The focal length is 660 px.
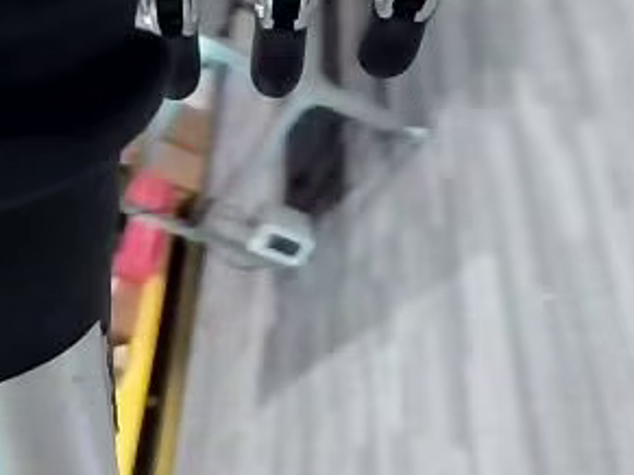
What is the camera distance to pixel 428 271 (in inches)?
51.64

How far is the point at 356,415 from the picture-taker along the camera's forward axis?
1.347 meters

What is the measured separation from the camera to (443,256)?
1.287 m

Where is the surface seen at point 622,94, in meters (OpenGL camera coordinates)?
(0.424, 0.205, -1.062)

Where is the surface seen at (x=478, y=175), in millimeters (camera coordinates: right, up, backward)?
(281, 113, -1284)

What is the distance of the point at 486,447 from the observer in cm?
104.3

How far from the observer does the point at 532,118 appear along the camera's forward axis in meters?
1.207

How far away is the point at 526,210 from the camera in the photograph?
1.142 m

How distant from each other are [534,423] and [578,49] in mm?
596

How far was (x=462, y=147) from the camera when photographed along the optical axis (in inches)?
53.13

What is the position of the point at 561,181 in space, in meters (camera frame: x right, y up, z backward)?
(0.357, 0.084, -1.101)

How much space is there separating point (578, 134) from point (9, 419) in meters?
1.129

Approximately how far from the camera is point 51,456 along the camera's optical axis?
0.078 meters

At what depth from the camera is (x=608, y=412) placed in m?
0.906

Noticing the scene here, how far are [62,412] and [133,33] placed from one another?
0.147 feet

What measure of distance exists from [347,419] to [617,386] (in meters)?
0.585
